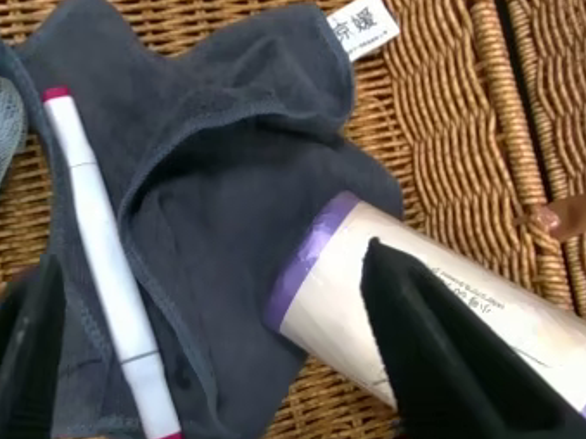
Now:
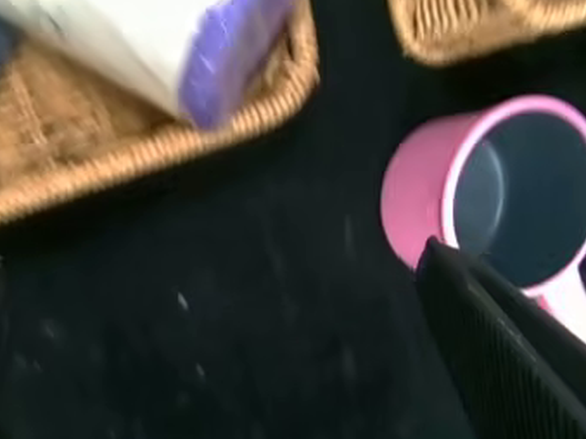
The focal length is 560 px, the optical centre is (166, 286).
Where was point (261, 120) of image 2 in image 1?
out of view
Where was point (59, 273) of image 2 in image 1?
out of view
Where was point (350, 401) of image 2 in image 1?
out of view
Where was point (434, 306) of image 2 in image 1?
on the gripper
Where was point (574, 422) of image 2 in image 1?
on the gripper
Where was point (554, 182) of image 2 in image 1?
out of view
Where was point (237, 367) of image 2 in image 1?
out of view
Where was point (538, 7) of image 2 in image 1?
out of view
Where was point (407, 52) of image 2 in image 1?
out of view
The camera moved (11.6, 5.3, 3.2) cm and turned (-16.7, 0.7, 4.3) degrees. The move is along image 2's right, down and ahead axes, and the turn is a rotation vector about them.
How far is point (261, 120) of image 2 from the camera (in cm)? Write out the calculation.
In image 1: out of view, so can't triangulate
Estimated depth ≈ 19.3 cm
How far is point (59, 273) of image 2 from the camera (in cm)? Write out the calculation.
In image 1: out of view, so can't triangulate
Estimated depth ≈ 25.0 cm
